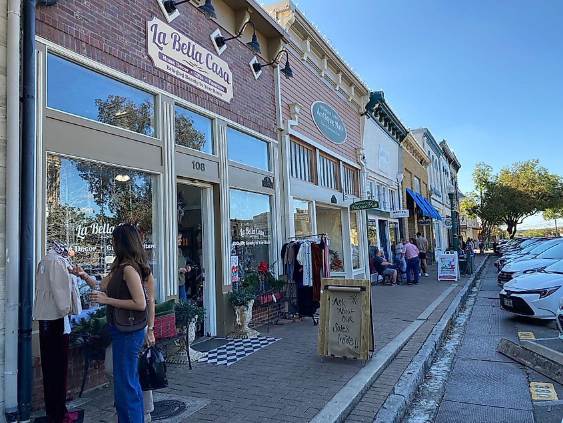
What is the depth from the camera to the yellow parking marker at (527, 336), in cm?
784.2
